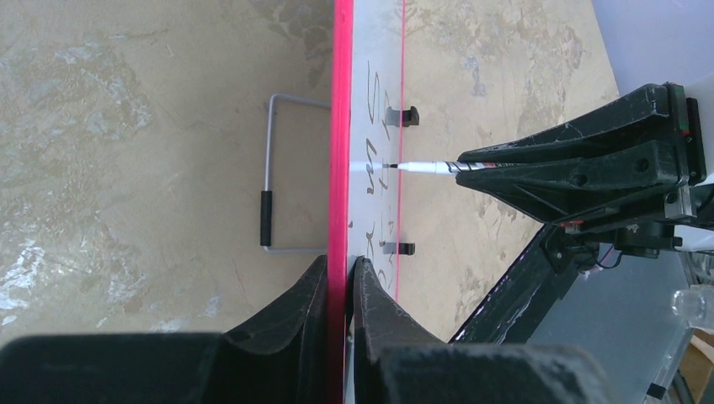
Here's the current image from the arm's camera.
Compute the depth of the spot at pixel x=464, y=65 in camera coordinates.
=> about 48.8 centimeters
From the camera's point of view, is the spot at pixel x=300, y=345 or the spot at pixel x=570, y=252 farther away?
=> the spot at pixel x=570, y=252
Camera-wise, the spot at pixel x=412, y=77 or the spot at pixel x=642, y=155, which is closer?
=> the spot at pixel x=642, y=155
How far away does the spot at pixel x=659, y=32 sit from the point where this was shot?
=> about 62.6 centimeters
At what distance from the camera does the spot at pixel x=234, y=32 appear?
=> about 33.3 centimeters
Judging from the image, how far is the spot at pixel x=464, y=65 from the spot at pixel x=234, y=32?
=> about 30.1 centimeters
